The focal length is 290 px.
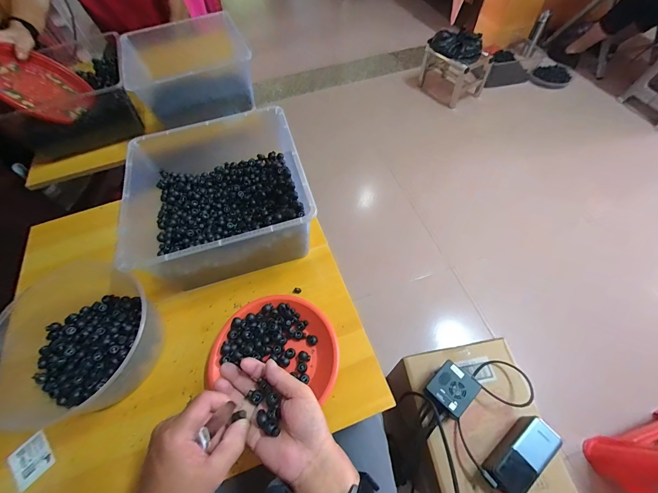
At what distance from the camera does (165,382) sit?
463 millimetres

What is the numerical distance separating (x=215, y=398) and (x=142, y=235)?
0.972ft

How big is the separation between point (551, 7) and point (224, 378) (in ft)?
6.87

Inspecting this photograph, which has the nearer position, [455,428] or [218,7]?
[455,428]

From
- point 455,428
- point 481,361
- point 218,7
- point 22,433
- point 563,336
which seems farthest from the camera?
point 218,7

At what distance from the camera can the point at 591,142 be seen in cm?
149.2

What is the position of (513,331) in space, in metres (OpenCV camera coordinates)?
(0.624, 0.287, 0.986)

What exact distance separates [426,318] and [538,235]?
19.81 inches

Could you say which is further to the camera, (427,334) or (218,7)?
(218,7)

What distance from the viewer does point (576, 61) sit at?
1.44m

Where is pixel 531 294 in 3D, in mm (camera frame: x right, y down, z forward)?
(726, 171, 1045)

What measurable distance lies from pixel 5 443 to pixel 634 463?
3.911 feet

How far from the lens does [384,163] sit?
1.87 metres

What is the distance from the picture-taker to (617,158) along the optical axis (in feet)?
4.77

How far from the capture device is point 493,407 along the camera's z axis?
1.825 ft

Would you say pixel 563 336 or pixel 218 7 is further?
pixel 218 7

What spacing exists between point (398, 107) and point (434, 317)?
1.21 m

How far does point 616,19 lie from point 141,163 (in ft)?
6.43

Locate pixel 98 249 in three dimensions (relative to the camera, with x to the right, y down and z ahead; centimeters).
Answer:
(-59.5, 0.7, 75.0)

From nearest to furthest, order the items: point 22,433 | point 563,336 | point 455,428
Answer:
point 22,433 → point 455,428 → point 563,336

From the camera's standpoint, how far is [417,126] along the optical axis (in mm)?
1742

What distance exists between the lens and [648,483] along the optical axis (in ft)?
2.10

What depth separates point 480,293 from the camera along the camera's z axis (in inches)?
41.94
